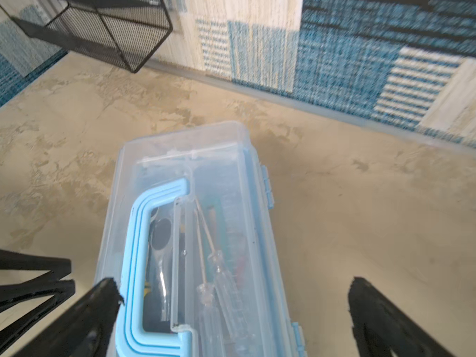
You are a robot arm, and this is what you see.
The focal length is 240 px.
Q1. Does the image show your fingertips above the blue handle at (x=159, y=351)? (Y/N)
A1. Y.

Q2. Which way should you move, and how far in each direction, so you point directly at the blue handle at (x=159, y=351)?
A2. Left by 4.8 cm / down by 8.9 cm.

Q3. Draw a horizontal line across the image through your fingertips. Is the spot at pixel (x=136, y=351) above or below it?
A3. Below.

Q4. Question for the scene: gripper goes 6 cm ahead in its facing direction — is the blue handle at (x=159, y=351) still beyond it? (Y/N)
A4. N.

